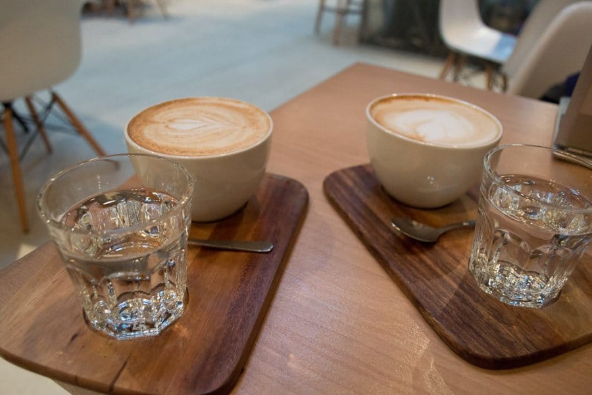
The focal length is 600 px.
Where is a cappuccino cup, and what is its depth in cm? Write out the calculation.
Position in the image: (208, 148)
Endpoints: (139, 112), (262, 177)
Span in pixels = sqrt((262 - 139)^2 + (177 - 112)^2) = 139 px
Actual span: about 9.4 cm
Distance from the camera = focal length * actual span / span in pixels = 600 * 9.4 / 139 = 40.6 cm
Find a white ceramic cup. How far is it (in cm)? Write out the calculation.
Position in the image: (220, 172)
Endpoints: (130, 153), (264, 171)
Span in pixels = sqrt((264 - 130)^2 + (171 - 153)^2) = 135 px
Actual span: about 8.9 cm
Distance from the camera = focal length * actual span / span in pixels = 600 * 8.9 / 135 = 39.6 cm
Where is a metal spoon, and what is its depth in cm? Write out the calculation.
Position in the image: (425, 229)
Endpoints: (393, 225), (473, 226)
Span in pixels = sqrt((473 - 393)^2 + (226 - 225)^2) = 80 px
Actual span: about 5.7 cm
Distance from the camera = focal length * actual span / span in pixels = 600 * 5.7 / 80 = 42.8 cm
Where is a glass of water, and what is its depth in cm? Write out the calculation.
Position in the image: (123, 239)
Endpoints: (104, 157), (143, 336)
Span in pixels = sqrt((143 - 104)^2 + (336 - 157)^2) = 183 px
Actual span: about 10.5 cm
Distance from the camera = focal length * actual span / span in pixels = 600 * 10.5 / 183 = 34.4 cm
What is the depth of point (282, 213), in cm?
43.2
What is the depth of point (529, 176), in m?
0.417
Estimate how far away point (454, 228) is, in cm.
42.4
